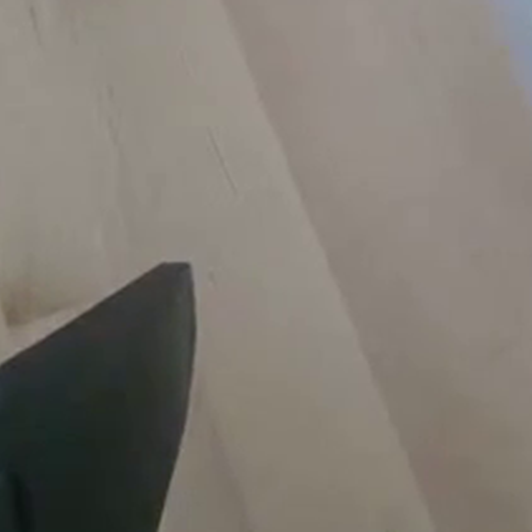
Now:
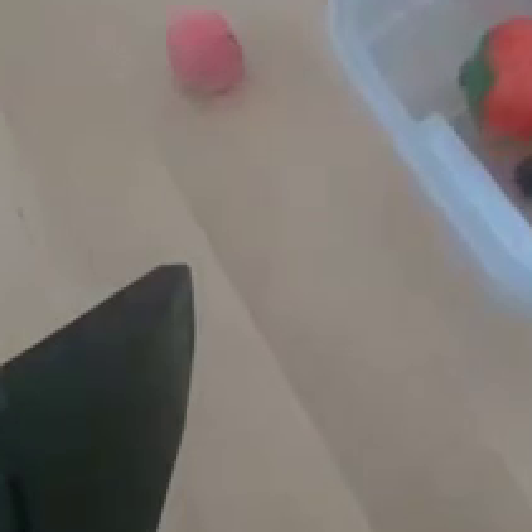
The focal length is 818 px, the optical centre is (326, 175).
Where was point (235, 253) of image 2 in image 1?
[284, 93]
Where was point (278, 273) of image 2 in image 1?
[331, 125]
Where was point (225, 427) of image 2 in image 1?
[247, 291]
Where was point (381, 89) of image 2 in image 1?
out of view
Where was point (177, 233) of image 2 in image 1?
[218, 58]
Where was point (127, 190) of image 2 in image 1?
out of view
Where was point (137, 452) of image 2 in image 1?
on the gripper
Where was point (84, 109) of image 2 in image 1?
out of view
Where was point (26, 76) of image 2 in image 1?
out of view
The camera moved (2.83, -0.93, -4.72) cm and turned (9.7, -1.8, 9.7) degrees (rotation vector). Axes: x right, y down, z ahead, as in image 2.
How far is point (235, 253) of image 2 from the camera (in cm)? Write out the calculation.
In image 1: (284, 93)
Lens distortion: small
Without the rotation = (284, 93) rotated by (-9.7, 1.8, -9.7) degrees = (308, 237)
Disparity in x = 308 - 235 = 73 px
Pixels from centre = 308 - 326 = -18 px
Depth = (focal length * move right - pixels from centre * move ahead) / disparity = (818 * 2.83 - (-18) * (-4.72)) / 73 = (2314.94 - 84.96) / 73 = 2229.98 / 73 = 30.5 cm
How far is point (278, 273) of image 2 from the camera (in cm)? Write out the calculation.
In image 1: (331, 125)
Lens distortion: small
Without the rotation = (331, 125) rotated by (-9.7, 1.8, -9.7) degrees = (360, 261)
Disparity in x = 360 - 278 = 82 px
Pixels from centre = 360 - 326 = 34 px
Depth = (focal length * move right - pixels from centre * move ahead) / disparity = (818 * 2.83 - 34 * (-4.72)) / 82 = (2314.94 - (-160.48)) / 82 = 2475.42 / 82 = 30.2 cm
